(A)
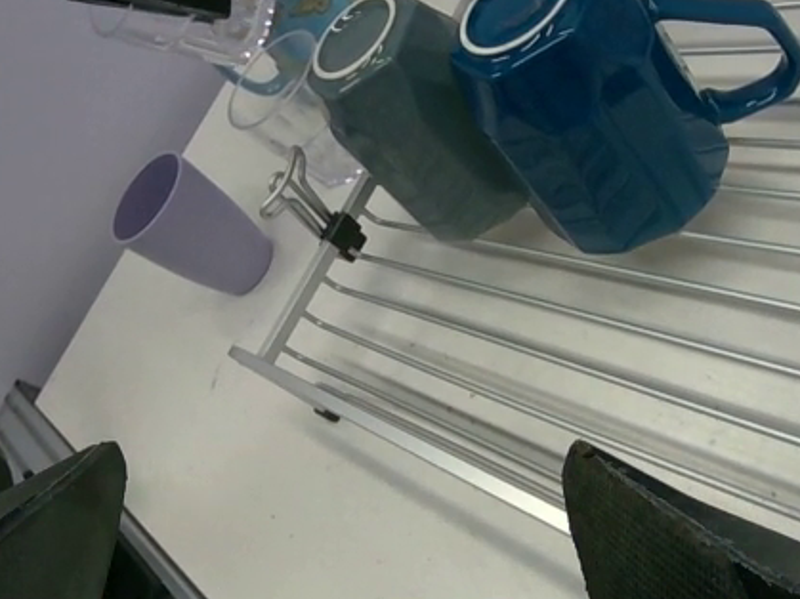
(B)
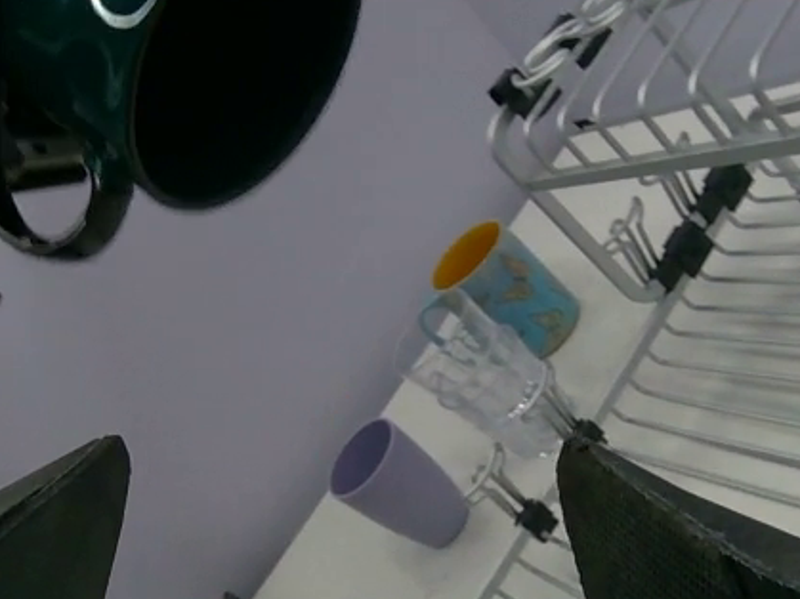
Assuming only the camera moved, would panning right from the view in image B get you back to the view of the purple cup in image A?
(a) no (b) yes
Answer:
(b) yes
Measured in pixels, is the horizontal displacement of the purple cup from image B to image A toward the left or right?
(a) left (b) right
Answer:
(a) left
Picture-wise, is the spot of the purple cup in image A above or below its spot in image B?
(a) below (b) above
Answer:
(b) above
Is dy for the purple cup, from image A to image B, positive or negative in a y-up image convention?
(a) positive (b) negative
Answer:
(b) negative
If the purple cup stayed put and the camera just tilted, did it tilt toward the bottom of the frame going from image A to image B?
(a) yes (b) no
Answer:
(b) no
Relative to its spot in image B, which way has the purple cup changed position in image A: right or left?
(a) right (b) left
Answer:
(b) left
